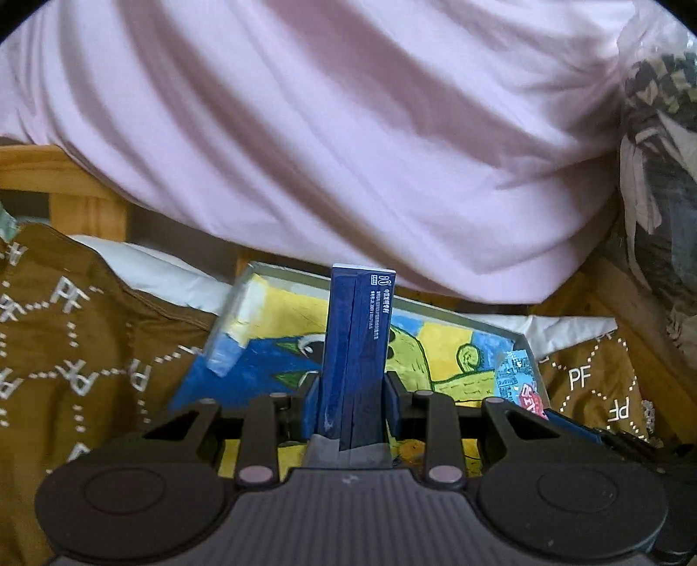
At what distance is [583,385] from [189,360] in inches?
17.50

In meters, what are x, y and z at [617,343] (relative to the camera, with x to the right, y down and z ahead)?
(0.339, 0.053, 0.307)

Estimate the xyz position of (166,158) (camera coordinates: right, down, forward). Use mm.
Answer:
(-177, -137, 249)

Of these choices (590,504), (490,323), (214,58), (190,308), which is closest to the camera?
(590,504)

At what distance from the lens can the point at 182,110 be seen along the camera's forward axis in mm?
233

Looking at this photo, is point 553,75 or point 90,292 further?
point 553,75

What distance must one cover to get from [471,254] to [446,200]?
0.076m

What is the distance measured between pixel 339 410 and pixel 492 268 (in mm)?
349

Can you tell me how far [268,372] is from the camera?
29.0 centimetres

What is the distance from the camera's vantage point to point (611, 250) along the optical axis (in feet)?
1.482

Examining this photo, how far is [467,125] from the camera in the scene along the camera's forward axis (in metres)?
0.318

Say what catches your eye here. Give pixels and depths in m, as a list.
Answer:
- dark blue box [357, 344]: 0.143 m

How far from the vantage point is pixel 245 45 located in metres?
0.211

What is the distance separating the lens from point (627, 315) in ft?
1.332

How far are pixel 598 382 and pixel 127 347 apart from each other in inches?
20.46

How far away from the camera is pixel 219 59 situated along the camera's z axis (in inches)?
7.96

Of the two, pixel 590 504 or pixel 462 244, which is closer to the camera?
pixel 590 504

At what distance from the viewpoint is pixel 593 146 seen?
0.365 metres
